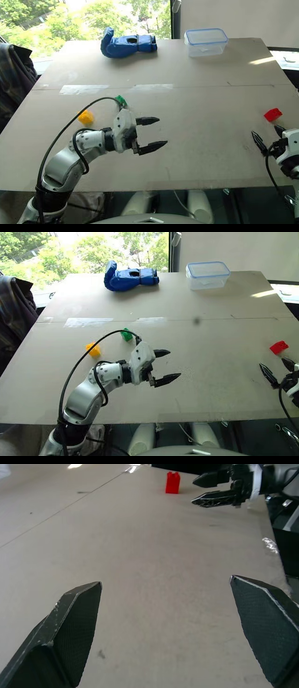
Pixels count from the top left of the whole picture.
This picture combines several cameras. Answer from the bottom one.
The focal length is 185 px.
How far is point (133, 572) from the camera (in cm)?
22.7
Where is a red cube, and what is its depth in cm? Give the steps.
Position in the image: (172, 482)
Endpoints: (171, 493), (173, 472)
Size in the image = √((173 − 171)² + (493 − 472)²) = 21 px
Real size ≈ 4.3 cm
Distance = focal length × real size ÷ size in the image = 185 × 4.3 ÷ 21 = 37.9 cm
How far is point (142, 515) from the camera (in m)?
0.33
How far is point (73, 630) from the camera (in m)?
0.07
